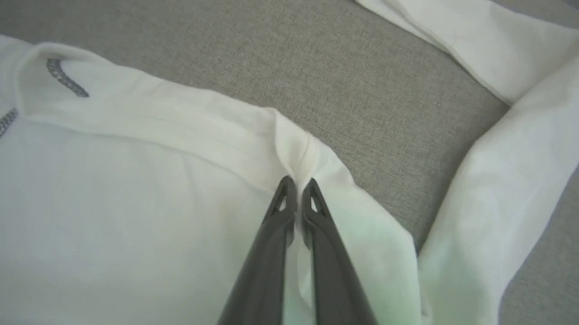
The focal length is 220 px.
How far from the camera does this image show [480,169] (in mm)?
116

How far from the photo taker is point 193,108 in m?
0.118

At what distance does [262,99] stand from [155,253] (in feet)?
0.314

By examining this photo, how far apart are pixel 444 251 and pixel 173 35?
0.188 meters

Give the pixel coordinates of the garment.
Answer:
[296, 149]

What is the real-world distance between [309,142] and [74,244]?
0.128 metres

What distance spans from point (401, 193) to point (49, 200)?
0.183 metres

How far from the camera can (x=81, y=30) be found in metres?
0.123

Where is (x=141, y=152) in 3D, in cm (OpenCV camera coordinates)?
(-7.8, -0.5, 11.7)

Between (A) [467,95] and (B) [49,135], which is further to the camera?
(A) [467,95]

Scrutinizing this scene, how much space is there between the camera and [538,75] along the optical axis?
0.146 m

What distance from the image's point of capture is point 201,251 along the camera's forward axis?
0.110 metres

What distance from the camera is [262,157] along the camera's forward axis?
0.118 m

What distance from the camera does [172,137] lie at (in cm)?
11.7

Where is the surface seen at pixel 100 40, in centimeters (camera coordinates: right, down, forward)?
(-10.9, -7.0, 12.3)

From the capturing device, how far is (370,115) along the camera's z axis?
126 mm

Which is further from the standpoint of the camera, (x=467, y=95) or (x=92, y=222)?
(x=467, y=95)
